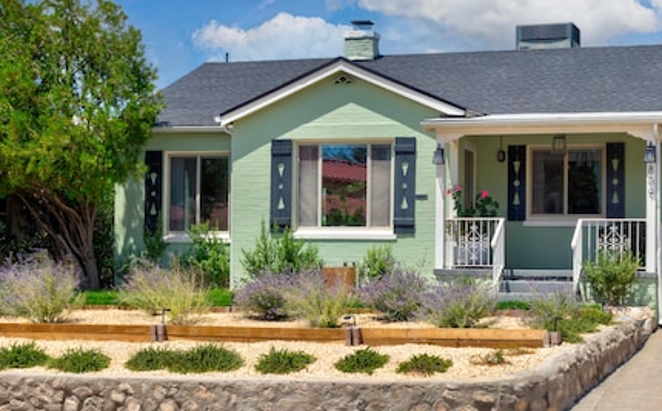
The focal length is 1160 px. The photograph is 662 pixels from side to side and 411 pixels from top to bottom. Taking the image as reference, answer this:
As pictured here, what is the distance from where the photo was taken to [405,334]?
13220 millimetres

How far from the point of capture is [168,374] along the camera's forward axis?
1223cm

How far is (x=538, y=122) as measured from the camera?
17517mm

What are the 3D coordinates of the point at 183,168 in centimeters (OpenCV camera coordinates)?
(-265, -67, 2115)

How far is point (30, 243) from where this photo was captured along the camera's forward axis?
22.1 m

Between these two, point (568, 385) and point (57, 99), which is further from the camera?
point (57, 99)

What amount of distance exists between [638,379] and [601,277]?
3.34 meters

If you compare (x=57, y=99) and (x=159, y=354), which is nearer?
(x=159, y=354)

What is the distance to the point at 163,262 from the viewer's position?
68.4 ft

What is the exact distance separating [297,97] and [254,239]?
8.12ft

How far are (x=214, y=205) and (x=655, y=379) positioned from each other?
392 inches

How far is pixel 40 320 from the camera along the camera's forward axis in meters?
15.2

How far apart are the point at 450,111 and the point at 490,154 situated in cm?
164

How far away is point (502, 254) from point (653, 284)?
7.81 ft

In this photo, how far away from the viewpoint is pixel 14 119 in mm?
18899

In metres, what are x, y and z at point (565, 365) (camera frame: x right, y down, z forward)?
(2.40, 1.64, 11.81)

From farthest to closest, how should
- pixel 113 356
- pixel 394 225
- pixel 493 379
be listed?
1. pixel 394 225
2. pixel 113 356
3. pixel 493 379

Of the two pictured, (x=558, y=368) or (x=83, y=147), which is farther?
(x=83, y=147)

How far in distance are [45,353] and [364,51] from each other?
1186cm

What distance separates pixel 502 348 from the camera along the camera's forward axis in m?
12.8

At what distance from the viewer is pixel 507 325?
14.5 meters

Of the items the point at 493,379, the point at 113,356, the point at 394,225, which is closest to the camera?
the point at 493,379

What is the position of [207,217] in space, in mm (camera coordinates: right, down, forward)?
(-2229, 220, 21099)
